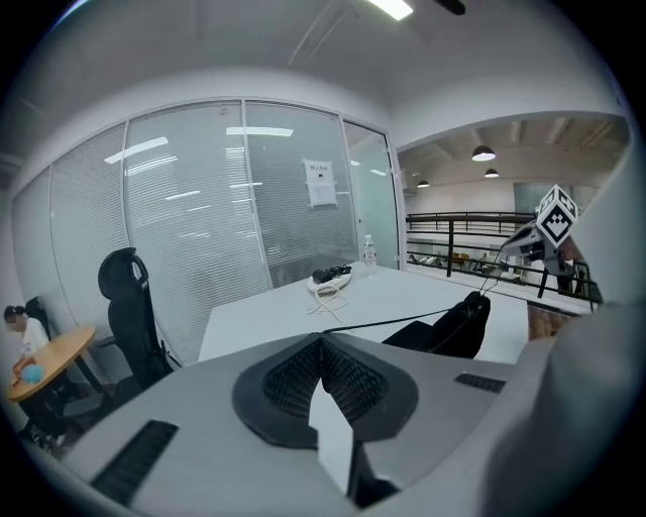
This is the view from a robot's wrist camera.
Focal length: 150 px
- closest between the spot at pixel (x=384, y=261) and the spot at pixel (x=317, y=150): The spot at pixel (x=317, y=150)
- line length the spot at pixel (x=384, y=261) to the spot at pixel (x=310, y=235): 4.6 ft
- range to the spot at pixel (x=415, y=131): 5.3 ft
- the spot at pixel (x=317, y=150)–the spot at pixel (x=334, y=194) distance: 1.6 ft
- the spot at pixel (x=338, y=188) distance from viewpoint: 5.1 ft
